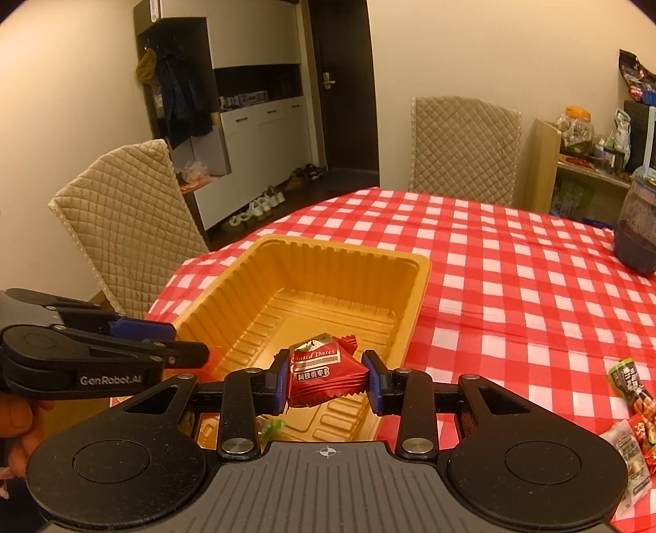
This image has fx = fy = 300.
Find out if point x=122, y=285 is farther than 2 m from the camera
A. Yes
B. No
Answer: B
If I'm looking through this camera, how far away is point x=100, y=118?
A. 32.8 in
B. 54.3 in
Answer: B
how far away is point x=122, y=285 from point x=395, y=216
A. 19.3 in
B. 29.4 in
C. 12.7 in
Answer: B
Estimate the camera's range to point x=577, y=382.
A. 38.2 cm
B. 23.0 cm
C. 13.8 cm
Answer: B
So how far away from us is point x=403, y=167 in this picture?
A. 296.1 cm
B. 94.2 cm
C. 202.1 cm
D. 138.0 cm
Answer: D
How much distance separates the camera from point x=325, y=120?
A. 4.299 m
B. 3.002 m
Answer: B
